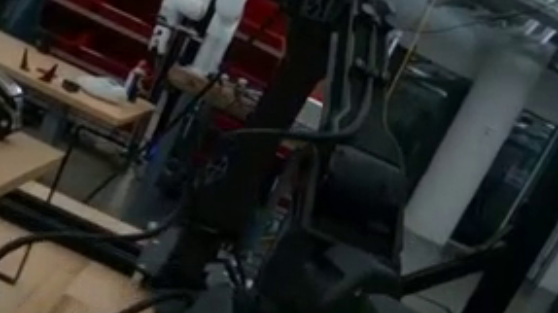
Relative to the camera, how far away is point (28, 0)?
3.49 metres

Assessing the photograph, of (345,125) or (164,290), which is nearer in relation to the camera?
(345,125)

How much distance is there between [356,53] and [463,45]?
16.241 ft

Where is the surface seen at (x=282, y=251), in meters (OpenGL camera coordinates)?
(0.002, -0.067, -0.435)

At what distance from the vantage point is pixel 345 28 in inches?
21.94

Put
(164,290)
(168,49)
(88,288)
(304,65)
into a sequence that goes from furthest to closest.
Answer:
(168,49)
(164,290)
(88,288)
(304,65)

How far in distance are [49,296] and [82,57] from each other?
336.4 centimetres

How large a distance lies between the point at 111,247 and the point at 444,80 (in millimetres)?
4731

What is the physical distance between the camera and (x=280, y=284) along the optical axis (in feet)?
1.41

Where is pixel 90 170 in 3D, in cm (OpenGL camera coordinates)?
(-100.0, -7.4, -329.4)

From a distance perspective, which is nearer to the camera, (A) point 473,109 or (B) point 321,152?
(B) point 321,152

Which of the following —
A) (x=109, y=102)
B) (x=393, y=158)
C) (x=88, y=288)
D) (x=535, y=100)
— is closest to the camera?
(x=393, y=158)

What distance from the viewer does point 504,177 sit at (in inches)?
202.63

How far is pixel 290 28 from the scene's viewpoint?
2.093ft

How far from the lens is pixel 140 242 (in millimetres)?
842

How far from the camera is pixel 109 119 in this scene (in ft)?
7.38

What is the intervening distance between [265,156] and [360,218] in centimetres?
28.3

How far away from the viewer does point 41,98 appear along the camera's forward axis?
2232mm

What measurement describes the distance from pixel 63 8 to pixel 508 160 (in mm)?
3534

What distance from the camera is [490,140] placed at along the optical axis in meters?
5.15

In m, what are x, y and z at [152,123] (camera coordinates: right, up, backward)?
(-0.595, 0.151, -2.955)

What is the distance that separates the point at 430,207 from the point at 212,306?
5.25 meters

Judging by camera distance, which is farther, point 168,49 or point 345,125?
point 168,49
